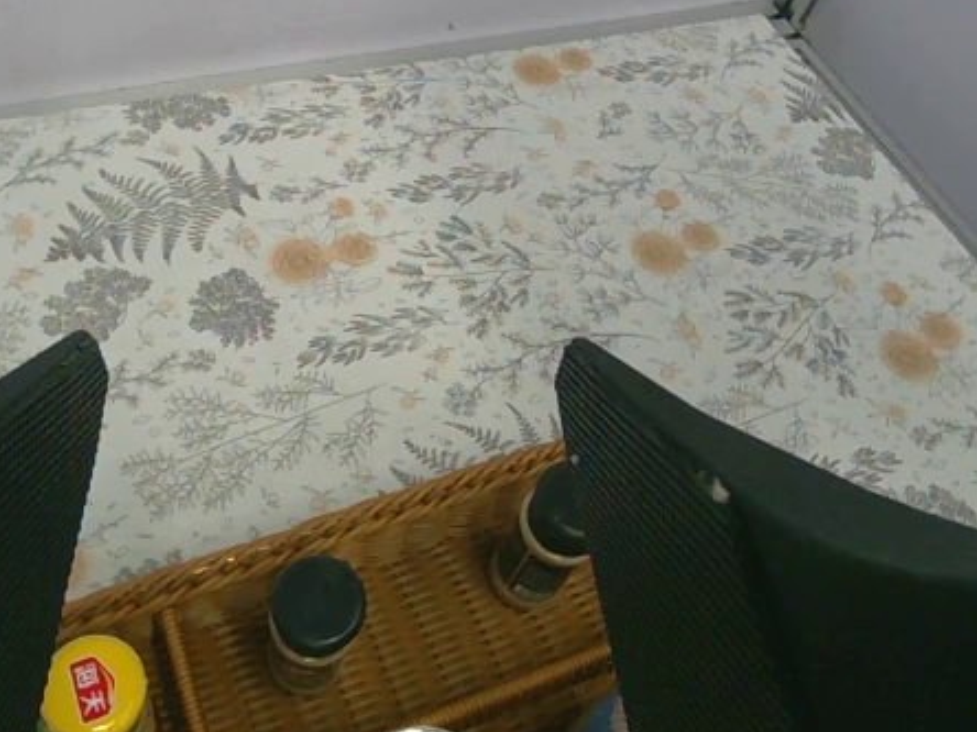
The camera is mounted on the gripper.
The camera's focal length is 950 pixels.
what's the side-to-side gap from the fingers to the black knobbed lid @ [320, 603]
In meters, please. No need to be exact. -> 0.01 meters left
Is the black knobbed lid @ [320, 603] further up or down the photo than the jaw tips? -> down
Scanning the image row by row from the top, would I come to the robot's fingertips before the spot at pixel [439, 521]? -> yes
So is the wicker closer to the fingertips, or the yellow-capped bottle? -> the yellow-capped bottle
